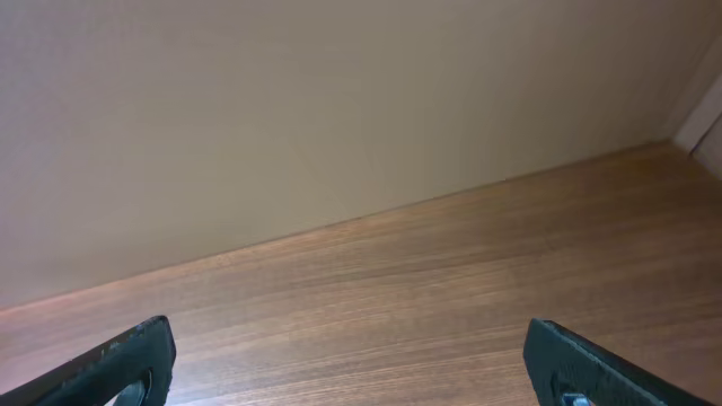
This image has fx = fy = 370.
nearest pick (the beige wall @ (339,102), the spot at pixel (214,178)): the beige wall @ (339,102)
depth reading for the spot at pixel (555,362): 8.3 cm
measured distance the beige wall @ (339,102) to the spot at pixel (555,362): 37.8 cm
